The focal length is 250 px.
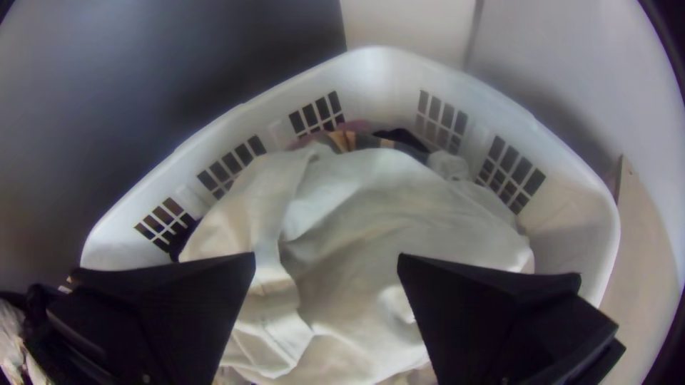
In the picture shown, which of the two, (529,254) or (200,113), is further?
(200,113)

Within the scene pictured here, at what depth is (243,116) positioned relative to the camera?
0.286 meters

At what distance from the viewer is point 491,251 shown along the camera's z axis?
13.1cm

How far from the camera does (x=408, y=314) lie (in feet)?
0.370

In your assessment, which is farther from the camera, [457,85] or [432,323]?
[457,85]

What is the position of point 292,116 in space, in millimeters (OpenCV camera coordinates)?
(-45, -110, 320)

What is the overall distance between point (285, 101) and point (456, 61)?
491mm

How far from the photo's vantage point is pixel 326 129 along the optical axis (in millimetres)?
358

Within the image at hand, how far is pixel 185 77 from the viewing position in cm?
60.2

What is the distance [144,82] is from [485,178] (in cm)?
84.3

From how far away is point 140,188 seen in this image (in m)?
0.257

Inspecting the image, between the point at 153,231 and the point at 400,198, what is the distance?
33.3 cm

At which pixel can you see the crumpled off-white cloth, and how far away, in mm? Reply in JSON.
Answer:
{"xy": [372, 222], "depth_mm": 169}

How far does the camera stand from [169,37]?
0.481 meters

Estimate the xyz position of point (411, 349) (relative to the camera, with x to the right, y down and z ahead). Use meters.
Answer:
(0.044, 0.079, 0.104)

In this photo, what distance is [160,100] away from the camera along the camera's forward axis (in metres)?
0.595

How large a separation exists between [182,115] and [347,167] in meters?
0.738

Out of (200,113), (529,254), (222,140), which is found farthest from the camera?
(200,113)
